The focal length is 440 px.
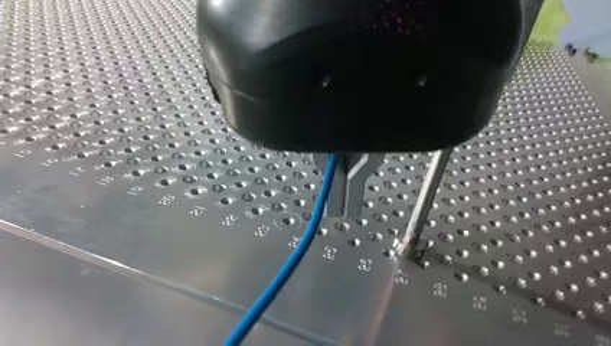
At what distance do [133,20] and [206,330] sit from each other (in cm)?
44.5

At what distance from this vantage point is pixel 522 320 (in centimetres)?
21.8

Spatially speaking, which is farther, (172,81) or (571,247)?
(172,81)

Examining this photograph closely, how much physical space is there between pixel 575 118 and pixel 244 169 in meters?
0.37

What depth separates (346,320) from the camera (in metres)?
0.20

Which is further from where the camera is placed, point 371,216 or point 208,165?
point 208,165

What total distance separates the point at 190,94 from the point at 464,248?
0.835 feet

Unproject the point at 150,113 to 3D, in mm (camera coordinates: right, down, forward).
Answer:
(-123, -57, 339)

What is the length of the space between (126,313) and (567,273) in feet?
0.77

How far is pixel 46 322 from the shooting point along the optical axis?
18.0 cm

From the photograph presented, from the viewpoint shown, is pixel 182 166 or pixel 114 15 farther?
pixel 114 15

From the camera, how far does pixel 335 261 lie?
0.767 feet

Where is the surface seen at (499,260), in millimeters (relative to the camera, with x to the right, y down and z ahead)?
(109, 42, 253)

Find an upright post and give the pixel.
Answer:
(424, 206)

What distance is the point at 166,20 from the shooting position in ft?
1.75

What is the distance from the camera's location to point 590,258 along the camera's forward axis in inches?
10.46

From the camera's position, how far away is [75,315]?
0.18 m

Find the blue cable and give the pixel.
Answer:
(288, 263)

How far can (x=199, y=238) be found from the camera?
0.23m
